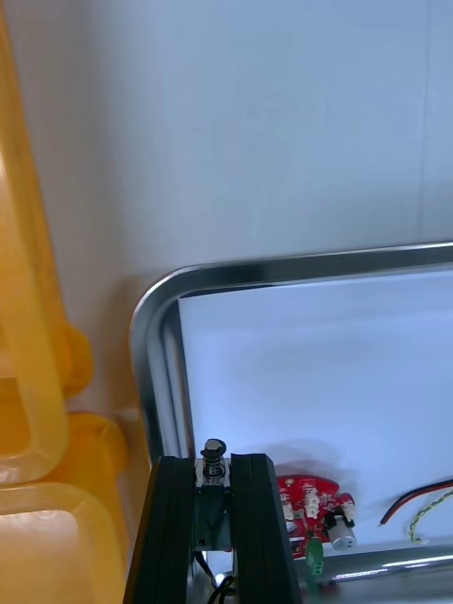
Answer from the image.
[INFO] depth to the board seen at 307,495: 23 cm
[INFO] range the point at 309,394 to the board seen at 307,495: 7 cm
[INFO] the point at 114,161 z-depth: 19 cm
